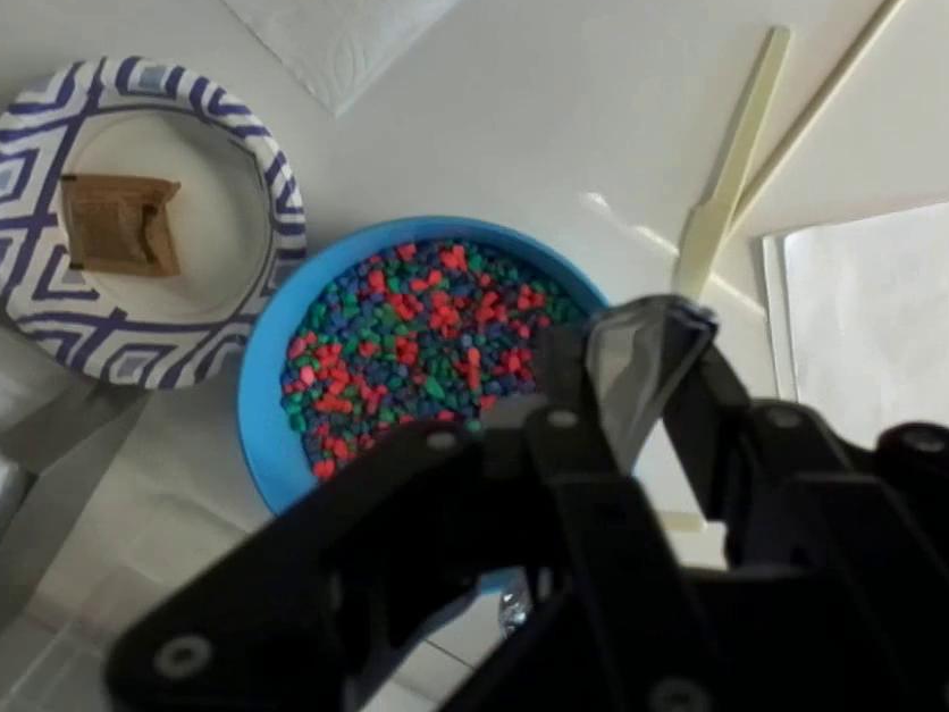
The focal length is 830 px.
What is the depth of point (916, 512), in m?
0.115
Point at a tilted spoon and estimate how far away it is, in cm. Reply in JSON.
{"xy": [641, 363], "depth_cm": 15.4}
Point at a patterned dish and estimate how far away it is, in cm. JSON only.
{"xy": [129, 360], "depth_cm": 38.9}
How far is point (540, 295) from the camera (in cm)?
36.1
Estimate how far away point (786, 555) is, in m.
0.104
